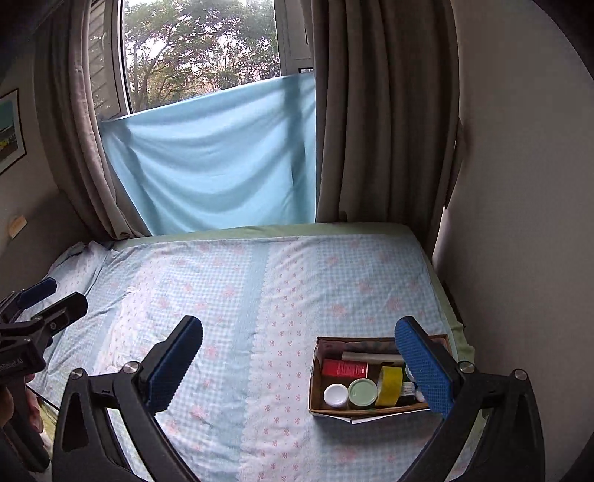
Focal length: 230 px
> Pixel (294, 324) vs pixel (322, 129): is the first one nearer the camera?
Yes.
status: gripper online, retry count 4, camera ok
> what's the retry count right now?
4 retries
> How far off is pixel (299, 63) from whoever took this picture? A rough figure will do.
About 701 millimeters.
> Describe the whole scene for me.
A bed with a pale blue and pink patterned cover sits under a window with grey-brown curtains and a light blue cloth hung across its lower part. An open box of small items rests on the bed, including a red pack, a yellow roll and round containers. Dark gripper jaws with blue pads reach in from the bottom of the frame.
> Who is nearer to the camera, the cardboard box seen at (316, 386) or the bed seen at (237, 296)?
The cardboard box.
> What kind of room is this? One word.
Bedroom
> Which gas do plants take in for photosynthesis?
Carbon dioxide
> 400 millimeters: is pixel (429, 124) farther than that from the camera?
Yes.
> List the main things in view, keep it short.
Bed, open box of small items, curtains, window, blue cloth, gripper jaws
